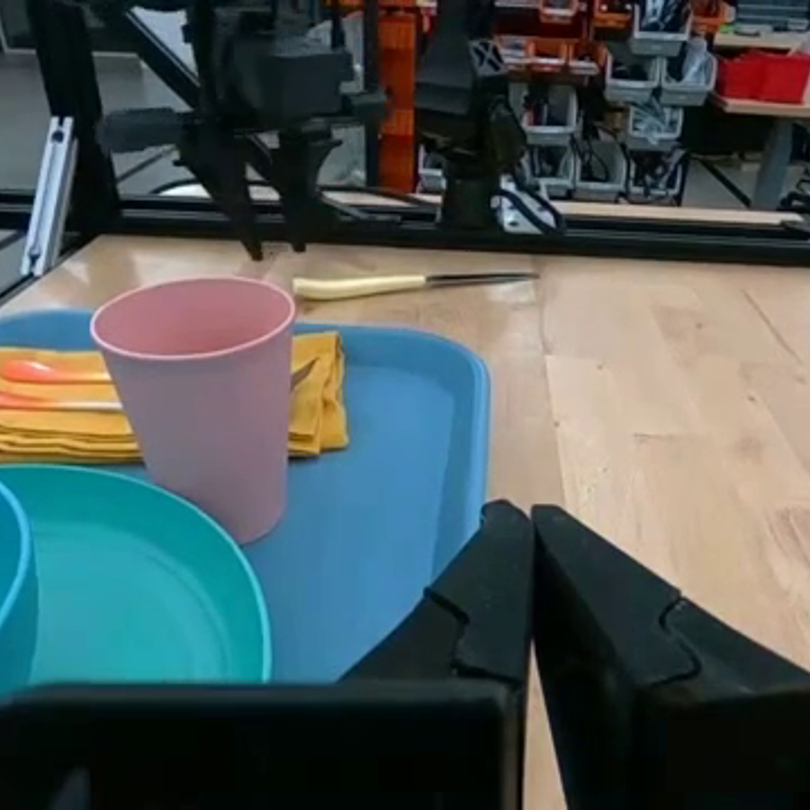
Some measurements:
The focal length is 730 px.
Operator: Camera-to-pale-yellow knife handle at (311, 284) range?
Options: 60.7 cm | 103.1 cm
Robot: 60.7 cm
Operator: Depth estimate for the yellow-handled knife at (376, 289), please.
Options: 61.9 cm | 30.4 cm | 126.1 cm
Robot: 61.9 cm
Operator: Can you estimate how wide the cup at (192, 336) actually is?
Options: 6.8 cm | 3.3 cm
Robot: 6.8 cm
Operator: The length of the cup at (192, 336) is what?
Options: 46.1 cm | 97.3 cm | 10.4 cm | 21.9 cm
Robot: 10.4 cm
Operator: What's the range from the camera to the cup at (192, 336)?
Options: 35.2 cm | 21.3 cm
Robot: 35.2 cm
